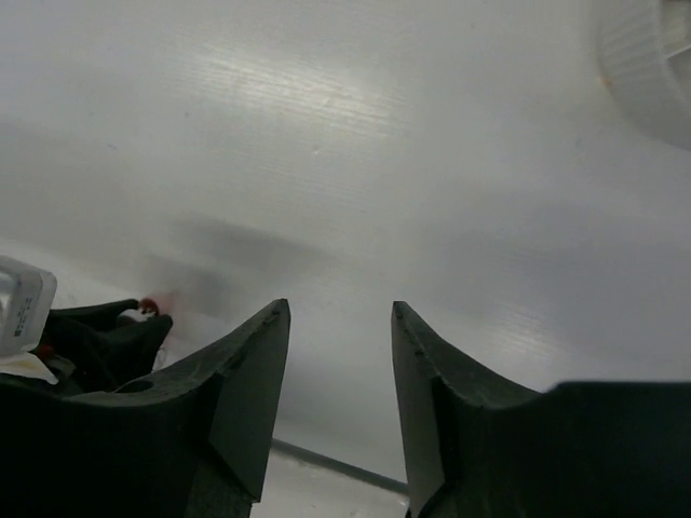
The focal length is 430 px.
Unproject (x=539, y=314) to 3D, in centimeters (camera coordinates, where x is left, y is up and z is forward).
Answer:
(-13.9, -4.4, 31.8)

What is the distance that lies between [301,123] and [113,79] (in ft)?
0.522

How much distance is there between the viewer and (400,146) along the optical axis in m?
0.303

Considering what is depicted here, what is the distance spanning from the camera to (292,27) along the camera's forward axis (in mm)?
295

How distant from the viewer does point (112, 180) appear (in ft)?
1.179

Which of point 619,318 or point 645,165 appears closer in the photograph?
point 645,165

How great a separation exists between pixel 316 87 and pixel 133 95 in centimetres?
15.2

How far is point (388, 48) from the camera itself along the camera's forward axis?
0.286 metres

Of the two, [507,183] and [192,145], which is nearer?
[507,183]

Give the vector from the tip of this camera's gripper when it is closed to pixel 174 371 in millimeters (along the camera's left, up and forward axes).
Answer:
(31, -4, -64)

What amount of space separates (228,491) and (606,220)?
0.294m

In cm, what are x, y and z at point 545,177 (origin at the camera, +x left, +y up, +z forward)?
(-13.1, 5.4, 29.0)

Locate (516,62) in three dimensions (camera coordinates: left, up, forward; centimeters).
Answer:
(-10.5, 12.6, 27.3)

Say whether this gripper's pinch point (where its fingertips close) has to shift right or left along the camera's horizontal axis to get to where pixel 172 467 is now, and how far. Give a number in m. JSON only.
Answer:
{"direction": "left", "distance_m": 0.021}

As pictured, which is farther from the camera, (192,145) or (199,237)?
(199,237)

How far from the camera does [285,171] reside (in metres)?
0.326

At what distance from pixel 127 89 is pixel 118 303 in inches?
6.76

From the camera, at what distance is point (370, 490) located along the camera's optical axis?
39.7cm

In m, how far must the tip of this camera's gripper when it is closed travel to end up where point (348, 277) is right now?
0.193

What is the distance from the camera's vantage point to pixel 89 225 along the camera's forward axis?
37.8 cm

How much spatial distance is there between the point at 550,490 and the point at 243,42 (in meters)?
0.334

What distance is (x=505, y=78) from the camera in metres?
0.277

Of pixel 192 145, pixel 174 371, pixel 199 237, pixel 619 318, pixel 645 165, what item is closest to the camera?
pixel 174 371

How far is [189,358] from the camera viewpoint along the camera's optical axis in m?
0.093

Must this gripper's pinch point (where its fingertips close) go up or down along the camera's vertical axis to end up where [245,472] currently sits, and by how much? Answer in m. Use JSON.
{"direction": "down", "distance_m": 0.031}

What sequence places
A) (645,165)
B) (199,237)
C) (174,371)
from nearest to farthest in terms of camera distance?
(174,371), (645,165), (199,237)
